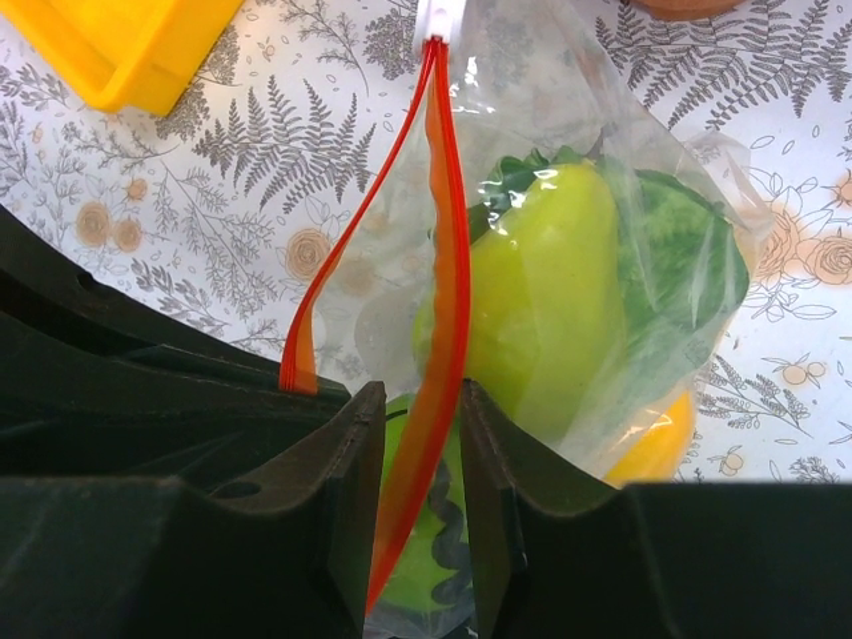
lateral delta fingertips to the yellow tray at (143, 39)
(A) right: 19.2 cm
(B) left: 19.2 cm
B
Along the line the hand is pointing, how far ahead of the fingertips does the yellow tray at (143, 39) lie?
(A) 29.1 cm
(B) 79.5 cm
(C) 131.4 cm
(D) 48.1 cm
A
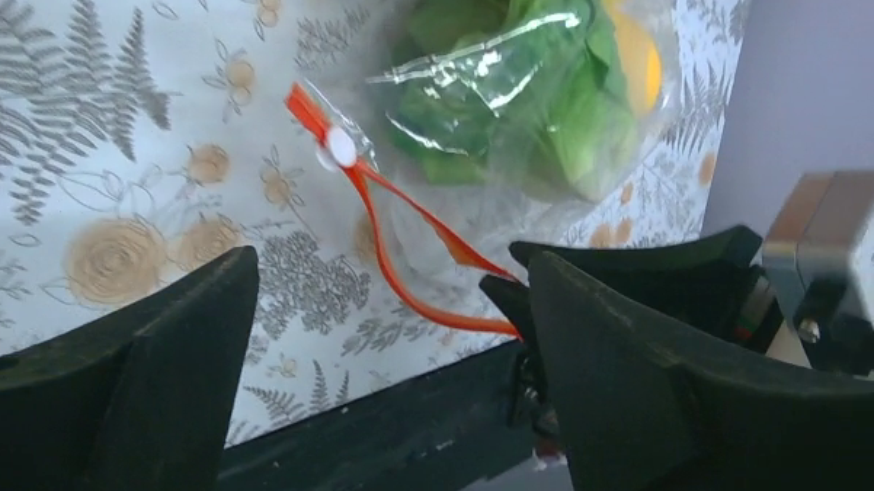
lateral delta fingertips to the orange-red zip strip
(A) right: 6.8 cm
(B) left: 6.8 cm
A
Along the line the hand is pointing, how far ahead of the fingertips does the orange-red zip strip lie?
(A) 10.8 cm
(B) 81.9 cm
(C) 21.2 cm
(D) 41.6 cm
A
